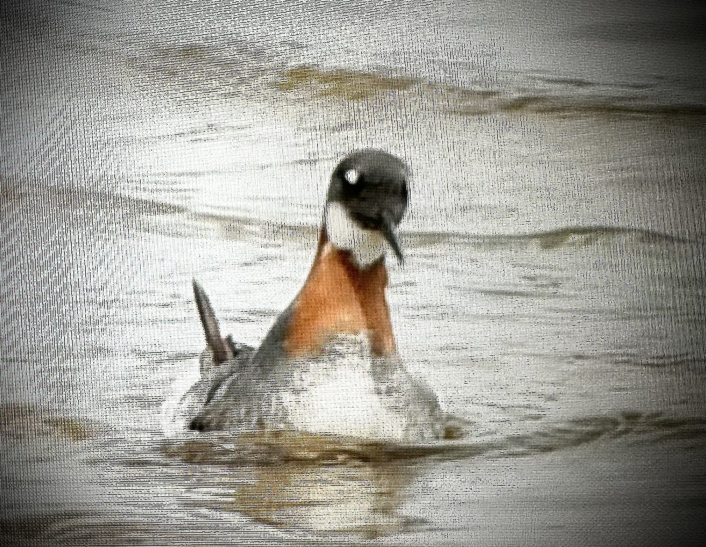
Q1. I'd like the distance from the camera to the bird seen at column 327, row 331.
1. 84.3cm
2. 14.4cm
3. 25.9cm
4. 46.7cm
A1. 3

